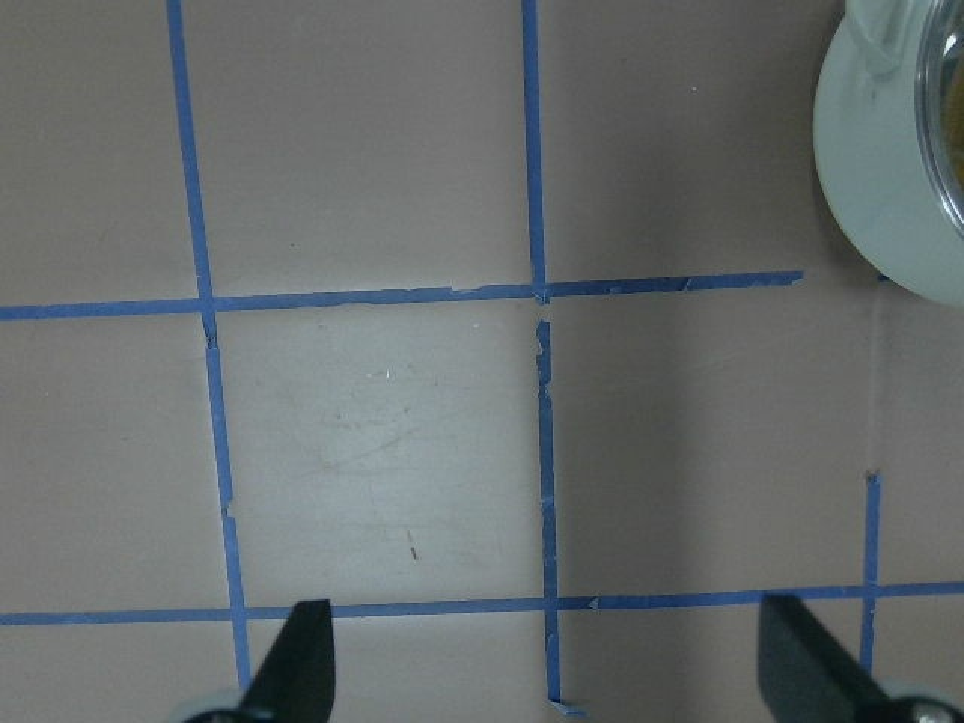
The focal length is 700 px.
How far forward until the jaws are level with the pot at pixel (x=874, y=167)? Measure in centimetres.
Approx. 25.2 centimetres
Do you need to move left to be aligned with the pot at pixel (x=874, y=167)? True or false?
False
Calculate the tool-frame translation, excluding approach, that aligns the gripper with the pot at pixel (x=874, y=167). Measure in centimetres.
20.9 centimetres right / 14.4 centimetres up
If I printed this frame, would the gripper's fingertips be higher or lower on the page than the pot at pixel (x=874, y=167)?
Lower
